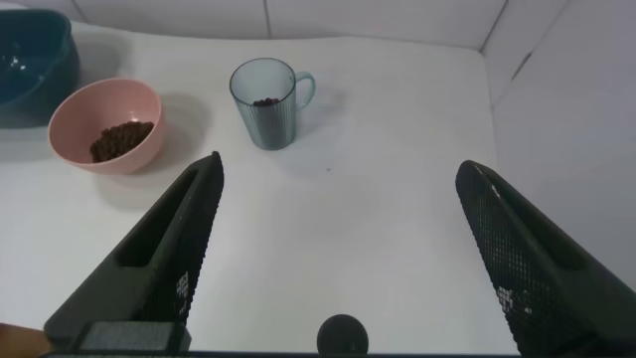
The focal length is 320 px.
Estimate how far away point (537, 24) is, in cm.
42.5
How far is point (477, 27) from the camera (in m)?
0.55
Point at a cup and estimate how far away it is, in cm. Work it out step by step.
Pixel: (265, 117)
Opposite edges: (250, 136), (283, 61)
Span in pixels = √((283 - 250)² + (136 - 61)²) = 82 px
True span ≈ 10.9 cm
Distance from the camera = focal length · true span / span in pixels = 320 · 10.9 / 82 = 42.5 cm
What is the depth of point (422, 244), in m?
0.41
